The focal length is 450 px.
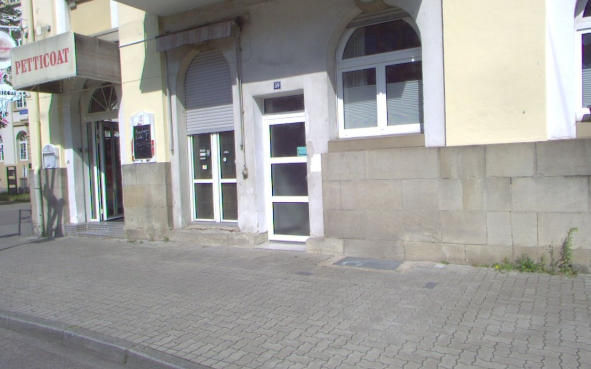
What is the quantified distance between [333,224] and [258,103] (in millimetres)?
2485

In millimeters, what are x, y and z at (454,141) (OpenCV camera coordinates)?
(2104, -545, 5814)

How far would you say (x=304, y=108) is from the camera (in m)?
7.41

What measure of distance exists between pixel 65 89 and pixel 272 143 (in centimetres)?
549

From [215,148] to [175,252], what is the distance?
200 cm

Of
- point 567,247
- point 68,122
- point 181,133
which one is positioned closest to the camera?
point 567,247

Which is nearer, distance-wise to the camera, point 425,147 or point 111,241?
point 425,147

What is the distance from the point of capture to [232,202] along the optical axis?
329 inches

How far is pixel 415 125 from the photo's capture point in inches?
255

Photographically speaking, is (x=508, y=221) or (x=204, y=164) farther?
(x=204, y=164)

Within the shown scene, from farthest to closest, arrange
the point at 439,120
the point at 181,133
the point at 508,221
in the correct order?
the point at 181,133, the point at 439,120, the point at 508,221

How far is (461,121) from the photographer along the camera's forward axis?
5.77 m

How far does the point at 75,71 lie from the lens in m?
8.40

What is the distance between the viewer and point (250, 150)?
303 inches

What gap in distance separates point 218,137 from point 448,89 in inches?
170

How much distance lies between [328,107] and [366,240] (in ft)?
6.69

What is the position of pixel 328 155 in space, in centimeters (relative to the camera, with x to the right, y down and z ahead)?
(49, -43, 670)

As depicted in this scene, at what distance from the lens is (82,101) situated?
413 inches

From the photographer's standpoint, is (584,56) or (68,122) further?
(68,122)

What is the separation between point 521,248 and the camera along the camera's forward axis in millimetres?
5361

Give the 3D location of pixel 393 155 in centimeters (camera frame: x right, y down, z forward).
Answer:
(137, -40, 619)

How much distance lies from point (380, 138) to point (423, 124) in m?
0.66

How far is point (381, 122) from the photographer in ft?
22.3
